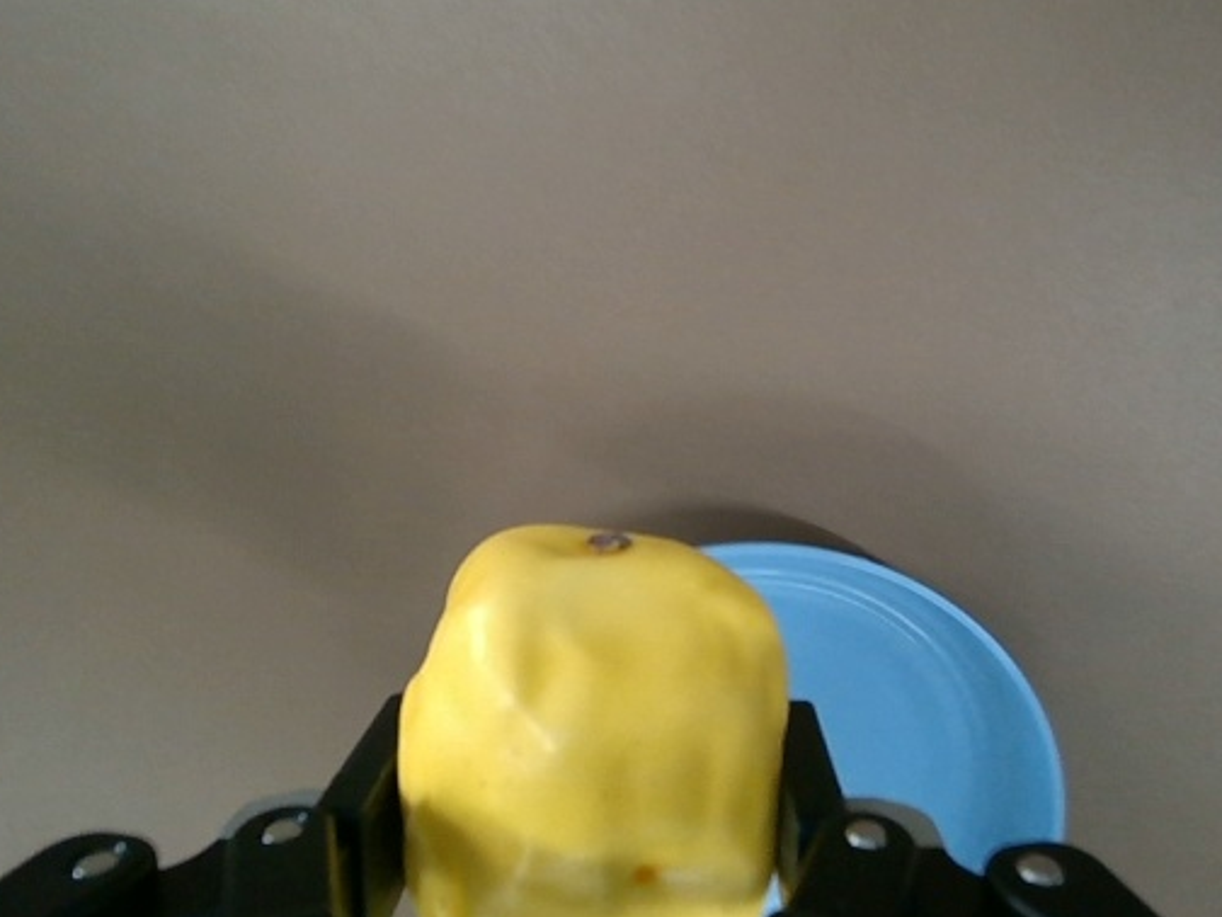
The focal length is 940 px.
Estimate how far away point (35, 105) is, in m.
0.283
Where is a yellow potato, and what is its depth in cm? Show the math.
Pixel: (590, 767)
Edge pixels: (398, 753), (781, 753)
Apparent size = 781 − 398 = 383 px
Physical size ≈ 5.5 cm
Depth = focal length × physical size / apparent size = 940 × 5.5 / 383 = 13.5 cm
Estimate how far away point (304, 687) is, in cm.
32.4
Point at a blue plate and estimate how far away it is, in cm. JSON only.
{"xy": [932, 695], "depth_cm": 30.9}
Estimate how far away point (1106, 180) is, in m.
0.279
